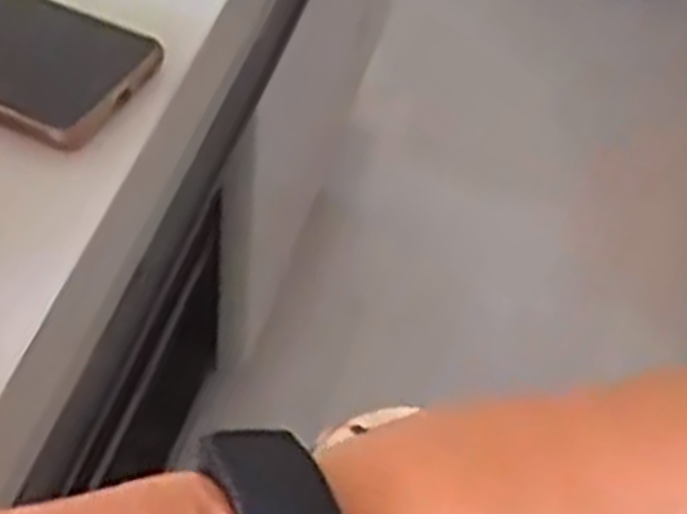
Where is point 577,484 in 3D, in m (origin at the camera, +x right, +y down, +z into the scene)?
(0.054, 0.053, 0.293)

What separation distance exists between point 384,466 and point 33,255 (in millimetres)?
244

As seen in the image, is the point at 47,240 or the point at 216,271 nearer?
the point at 47,240

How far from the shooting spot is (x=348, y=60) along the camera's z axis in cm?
153.0

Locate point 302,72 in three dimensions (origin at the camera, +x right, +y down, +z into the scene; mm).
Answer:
(-51, -229, 1541)

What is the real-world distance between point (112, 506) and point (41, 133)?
0.890 feet

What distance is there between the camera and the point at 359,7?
4.782ft

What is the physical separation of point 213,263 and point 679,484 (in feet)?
1.810

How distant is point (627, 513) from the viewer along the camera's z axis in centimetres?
29.1

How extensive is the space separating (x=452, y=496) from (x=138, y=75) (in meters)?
0.303

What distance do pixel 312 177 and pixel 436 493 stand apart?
1441mm

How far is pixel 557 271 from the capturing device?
1.698 m

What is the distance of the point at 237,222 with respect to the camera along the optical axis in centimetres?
82.9

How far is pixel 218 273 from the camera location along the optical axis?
841 millimetres

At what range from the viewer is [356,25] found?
1.498m

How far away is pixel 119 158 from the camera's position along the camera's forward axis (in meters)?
0.492

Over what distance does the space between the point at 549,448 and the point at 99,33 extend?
0.325 meters

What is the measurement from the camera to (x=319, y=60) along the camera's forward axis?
1530mm

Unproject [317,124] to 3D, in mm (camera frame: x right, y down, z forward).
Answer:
(-34, -172, 1608)
